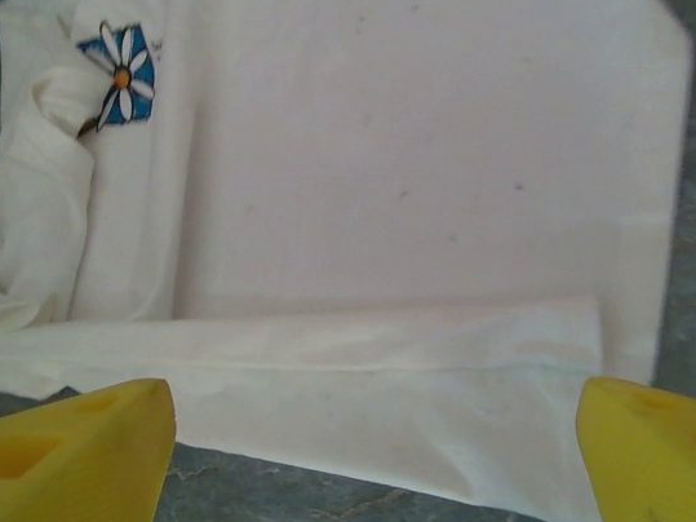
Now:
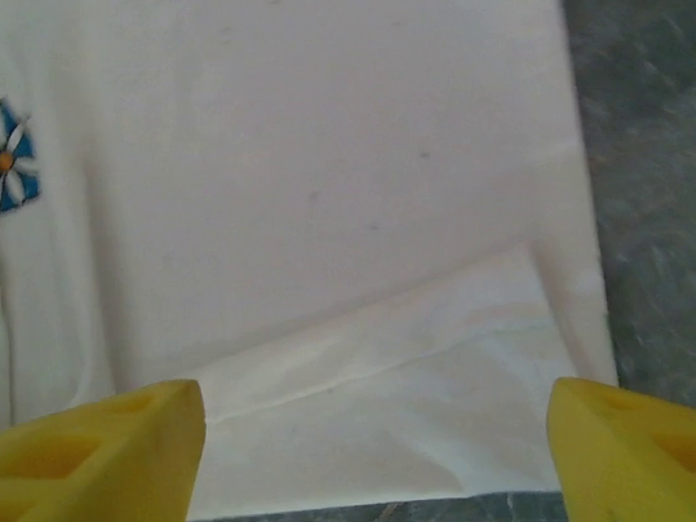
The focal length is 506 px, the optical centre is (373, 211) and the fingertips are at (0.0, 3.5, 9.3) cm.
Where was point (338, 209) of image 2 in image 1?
[423, 213]
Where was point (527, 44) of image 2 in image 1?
[646, 116]
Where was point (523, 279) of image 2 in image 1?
[582, 326]
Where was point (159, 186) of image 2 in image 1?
[261, 143]
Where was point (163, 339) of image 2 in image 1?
[228, 281]
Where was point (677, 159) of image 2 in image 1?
out of view
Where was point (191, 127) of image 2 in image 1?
[305, 98]
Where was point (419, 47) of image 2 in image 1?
[542, 88]
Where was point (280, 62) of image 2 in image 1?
[405, 64]
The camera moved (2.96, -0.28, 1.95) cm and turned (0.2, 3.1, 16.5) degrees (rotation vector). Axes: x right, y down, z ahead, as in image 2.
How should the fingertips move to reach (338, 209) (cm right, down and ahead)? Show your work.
Match in image 1: (423, 213)
Lens distortion: small
With the camera's turn undone = (423, 213) rotated by (-0.2, -3.1, -16.5) degrees = (395, 204)
Shift in x = 395 - 338 = 57 px
Pixels from centre = 395 - 373 = 22 px
Depth = (focal length × move right - pixels from centre × move ahead) / shift = (506 × 2.96 - 22 × 1.95) / 57 = (1497.76 - 42.9) / 57 = 1454.86 / 57 = 25.5 cm
Right of the camera = (x - centre x) × depth / focal length = (338 - 373) × 25.5 / 506 = -1.8 cm
Down from the camera = (y - centre y) × depth / focal length = (209 - 211) × 25.5 / 506 = -0.1 cm
Offset = (right, down, depth) - fingertips = (-1.8, -0.1, 25.5) - (0.0, 3.5, 9.3) = (-1.8, -3.6, 16.2) cm
Would closing now pinch that exact spot? no
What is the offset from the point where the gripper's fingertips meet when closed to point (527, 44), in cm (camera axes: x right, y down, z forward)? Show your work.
Match in image 1: (646, 116)
Lens distortion: small
With the camera's turn undone = (646, 116) rotated by (-0.2, -3.1, -16.5) degrees = (575, 52)
Shift in x = 575 - 527 = 48 px
Pixels from centre = 575 - 373 = 202 px
Depth = (focal length × move right - pixels from centre × move ahead) / shift = (506 × 2.96 - 202 × 1.95) / 48 = (1497.76 - 393.9) / 48 = 1103.86 / 48 = 23.0 cm
Right of the camera = (x - centre x) × depth / focal length = (527 - 373) × 23.0 / 506 = 7.0 cm
Down from the camera = (y - centre y) × depth / focal length = (44 - 211) × 23.0 / 506 = -7.6 cm
Offset = (right, down, depth) - fingertips = (7.0, -7.6, 23.0) - (0.0, 3.5, 9.3) = (7.0, -11.1, 13.7) cm
Would closing now pinch that exact spot? no
